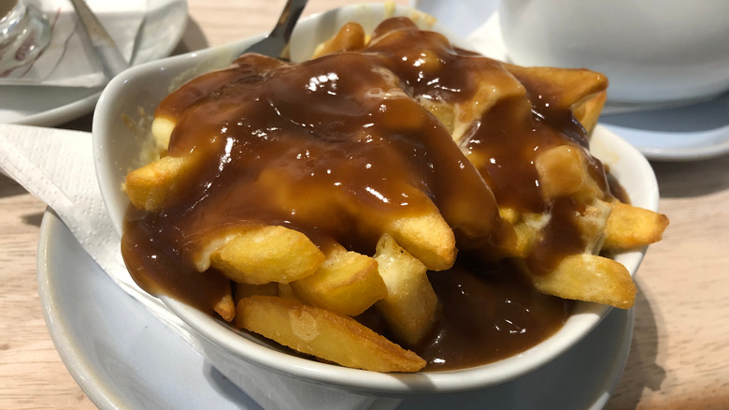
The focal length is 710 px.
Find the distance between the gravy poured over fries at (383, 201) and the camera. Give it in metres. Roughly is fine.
Around 0.18 m.
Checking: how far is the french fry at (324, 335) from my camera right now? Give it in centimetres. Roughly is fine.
Its depth is about 17 cm.
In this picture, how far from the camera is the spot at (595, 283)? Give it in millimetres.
Around 192 mm.
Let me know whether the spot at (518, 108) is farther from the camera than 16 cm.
Yep
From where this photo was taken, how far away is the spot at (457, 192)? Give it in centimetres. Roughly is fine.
19 cm from the camera.
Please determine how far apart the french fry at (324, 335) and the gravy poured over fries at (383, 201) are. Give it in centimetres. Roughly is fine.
Around 4 cm, point to point.
